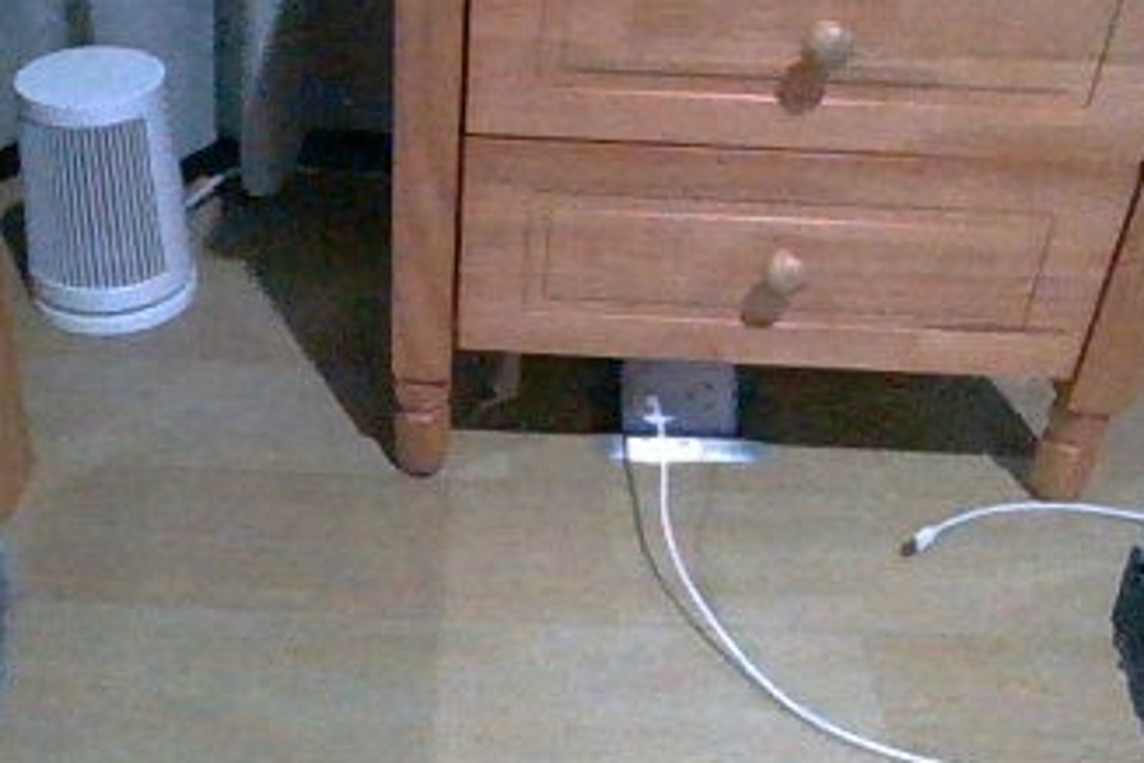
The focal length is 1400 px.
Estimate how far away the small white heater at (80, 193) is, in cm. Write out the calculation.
Actual span ≈ 11.6 cm
Endpoints: (23, 203), (179, 177)
Span in the image = √((179 − 23)² + (203 − 177)²) = 158 px
Distance from the camera = focal length × actual span / span in the image = 1400 × 11.6 / 158 = 102.8 cm
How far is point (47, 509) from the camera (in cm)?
89.4
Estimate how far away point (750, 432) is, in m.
0.97
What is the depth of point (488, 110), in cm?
77.7
